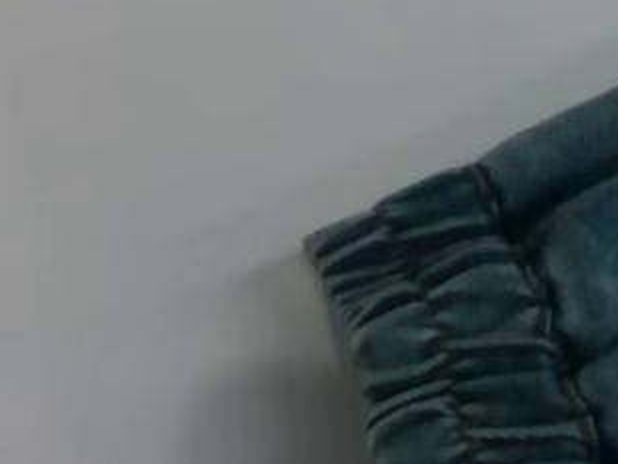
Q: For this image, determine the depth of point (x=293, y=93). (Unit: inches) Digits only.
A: 12.2
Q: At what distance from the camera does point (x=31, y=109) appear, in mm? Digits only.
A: 308
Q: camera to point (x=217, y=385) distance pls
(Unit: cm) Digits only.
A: 26.2
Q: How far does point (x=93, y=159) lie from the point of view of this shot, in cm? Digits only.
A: 29.8
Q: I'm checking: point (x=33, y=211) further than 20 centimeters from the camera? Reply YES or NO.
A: YES
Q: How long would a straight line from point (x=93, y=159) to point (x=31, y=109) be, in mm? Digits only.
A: 23
